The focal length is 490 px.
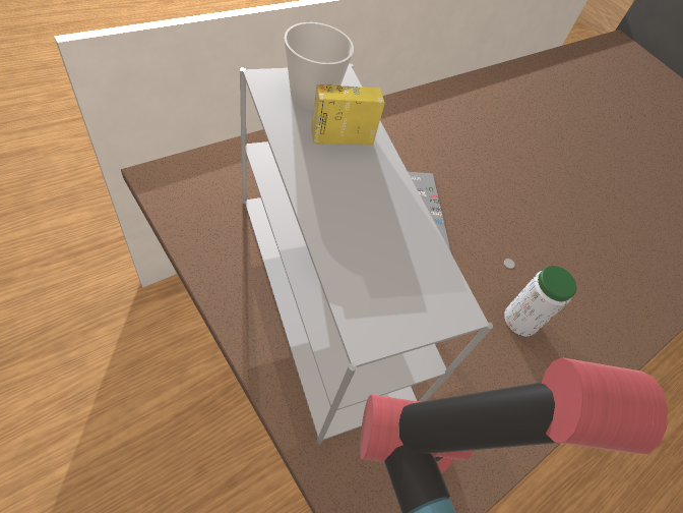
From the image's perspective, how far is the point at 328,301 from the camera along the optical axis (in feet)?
1.74

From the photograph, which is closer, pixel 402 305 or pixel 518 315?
pixel 402 305

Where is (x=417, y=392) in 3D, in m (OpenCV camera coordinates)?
(0.126, 0.226, 0.800)

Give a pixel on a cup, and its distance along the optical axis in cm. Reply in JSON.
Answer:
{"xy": [317, 49], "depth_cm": 69.7}

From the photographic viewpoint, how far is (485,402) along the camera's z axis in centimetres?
38.8

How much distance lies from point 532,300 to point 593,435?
0.53m

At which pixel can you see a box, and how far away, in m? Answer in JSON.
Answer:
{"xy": [346, 114], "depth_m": 0.627}

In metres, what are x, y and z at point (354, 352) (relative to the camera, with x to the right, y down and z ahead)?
(0.013, 0.099, 0.501)

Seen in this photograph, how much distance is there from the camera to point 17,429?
1.34m

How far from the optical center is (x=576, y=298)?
96.0 cm

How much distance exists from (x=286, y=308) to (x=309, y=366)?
111 mm

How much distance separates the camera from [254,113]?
4.240 ft

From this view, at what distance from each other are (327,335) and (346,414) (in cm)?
16.6

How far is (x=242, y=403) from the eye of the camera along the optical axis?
1449 mm

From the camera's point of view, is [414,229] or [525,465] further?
[525,465]

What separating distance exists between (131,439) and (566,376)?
1.31 m

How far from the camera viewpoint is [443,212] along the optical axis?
1.04 meters

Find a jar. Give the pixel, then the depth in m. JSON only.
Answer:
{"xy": [540, 300], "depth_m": 0.796}

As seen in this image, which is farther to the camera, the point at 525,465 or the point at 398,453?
the point at 525,465

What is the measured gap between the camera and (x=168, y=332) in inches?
60.59
